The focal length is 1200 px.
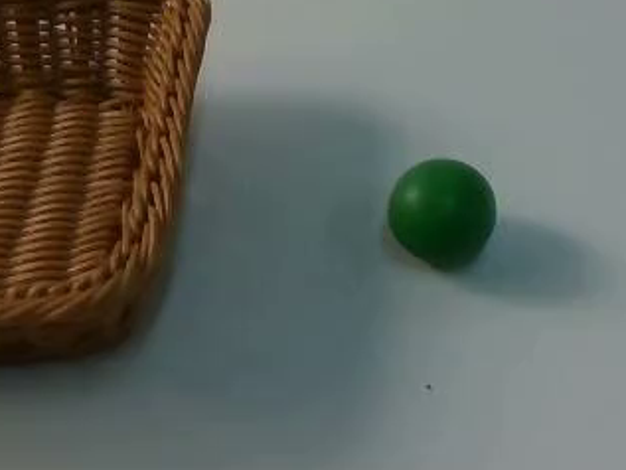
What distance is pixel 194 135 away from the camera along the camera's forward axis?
0.565 metres

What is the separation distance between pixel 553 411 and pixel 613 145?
0.488 feet

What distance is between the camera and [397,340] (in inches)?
18.89

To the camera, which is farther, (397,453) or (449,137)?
(449,137)

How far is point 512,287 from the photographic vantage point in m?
0.494

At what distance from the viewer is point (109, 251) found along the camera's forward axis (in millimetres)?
506

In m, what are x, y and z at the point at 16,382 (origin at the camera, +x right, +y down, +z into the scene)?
(-0.117, 0.058, 0.477)

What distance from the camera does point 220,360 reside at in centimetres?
47.8

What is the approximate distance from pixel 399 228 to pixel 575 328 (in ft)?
0.265

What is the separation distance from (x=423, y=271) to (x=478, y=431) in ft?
0.263

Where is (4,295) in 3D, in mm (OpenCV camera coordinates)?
(-115, 23, 452)

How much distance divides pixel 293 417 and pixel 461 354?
71 millimetres

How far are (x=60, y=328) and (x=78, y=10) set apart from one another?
6.76 inches

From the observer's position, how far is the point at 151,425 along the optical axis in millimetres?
460

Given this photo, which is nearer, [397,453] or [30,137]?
[397,453]

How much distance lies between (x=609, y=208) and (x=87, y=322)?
0.227 metres

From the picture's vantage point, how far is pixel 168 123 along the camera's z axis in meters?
0.498

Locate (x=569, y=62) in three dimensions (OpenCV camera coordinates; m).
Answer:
(0.125, -0.084, 0.585)

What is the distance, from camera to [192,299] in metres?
0.500

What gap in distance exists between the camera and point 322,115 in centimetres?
57.0
